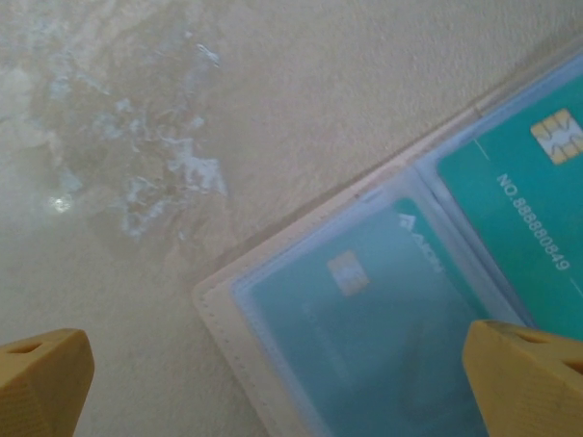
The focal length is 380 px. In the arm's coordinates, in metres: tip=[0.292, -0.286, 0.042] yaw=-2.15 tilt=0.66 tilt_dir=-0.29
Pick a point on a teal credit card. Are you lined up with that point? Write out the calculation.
Teal credit card: at (361, 319)
Where the gripper would land, going straight down: (288, 328)
Error right in the image ≈ 0.022 m
Error up in the image ≈ 0.003 m
Image right, in the arm's axes = (cos(yaw), sin(yaw)) = (cos(-2.15), sin(-2.15)) = (-0.547, -0.837)
Image up, in the arm's axes = (-sin(yaw), cos(yaw)) = (0.837, -0.547)
Move = error right × image right + error up × image up = 0.022 × (-0.547, -0.837) + 0.003 × (0.837, -0.547) = (-0.010, -0.020) m
Goal = tip + move = (0.292, -0.286) + (-0.010, -0.020) = (0.282, -0.306) m
Length of the move = √((-0.010)² + (-0.020)²) = 0.022 m
Lined up (within 0.02 m)? 0.022 ≥ 0.02, so no
